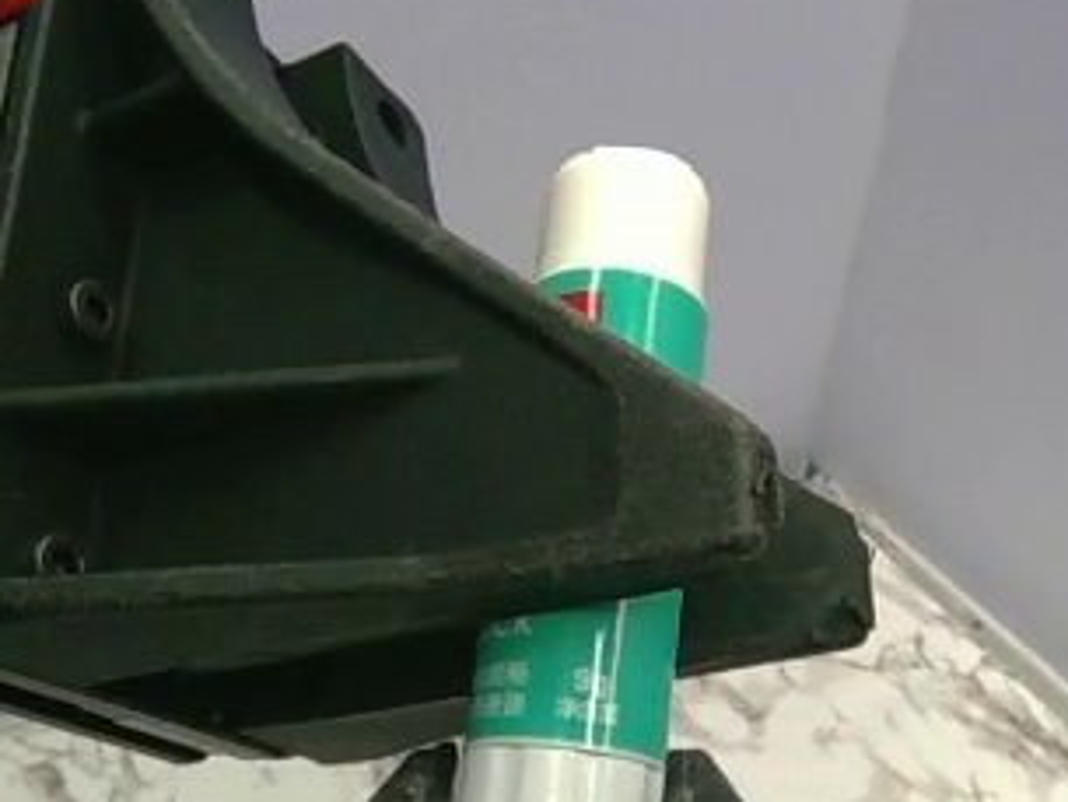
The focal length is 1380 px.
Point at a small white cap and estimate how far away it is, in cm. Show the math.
Position in the image: (628, 208)
Endpoints: (552, 206), (709, 227)
Size in the image = sqrt((709 - 552)^2 + (227 - 206)^2) = 158 px
Real size ≈ 1.6 cm
Depth = focal length * real size / size in the image = 1380 * 1.6 / 158 = 14.0 cm
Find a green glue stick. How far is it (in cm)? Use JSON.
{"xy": [565, 747], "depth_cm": 12.4}
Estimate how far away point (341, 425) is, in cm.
13.6
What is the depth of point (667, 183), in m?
0.140
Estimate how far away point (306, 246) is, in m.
0.144
